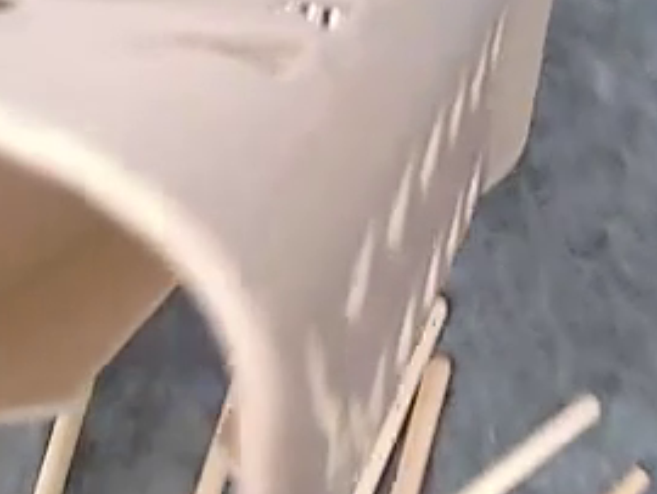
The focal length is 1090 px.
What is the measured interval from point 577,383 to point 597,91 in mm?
67

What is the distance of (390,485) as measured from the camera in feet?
0.790

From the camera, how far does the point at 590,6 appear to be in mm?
259

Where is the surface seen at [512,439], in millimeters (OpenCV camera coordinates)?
(41, 43, 240)

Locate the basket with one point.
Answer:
(407, 1)

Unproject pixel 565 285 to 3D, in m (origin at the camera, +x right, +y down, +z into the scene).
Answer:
(0.053, 0.009, 0.245)

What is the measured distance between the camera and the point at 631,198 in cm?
24.8

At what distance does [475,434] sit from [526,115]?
7.4 centimetres

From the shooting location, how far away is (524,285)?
0.247 metres

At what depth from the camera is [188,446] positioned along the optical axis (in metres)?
0.250

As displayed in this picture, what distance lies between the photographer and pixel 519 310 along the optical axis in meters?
0.246

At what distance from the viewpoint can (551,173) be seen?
0.251 m

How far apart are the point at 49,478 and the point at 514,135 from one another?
133 mm

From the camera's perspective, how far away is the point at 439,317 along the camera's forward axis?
0.805ft
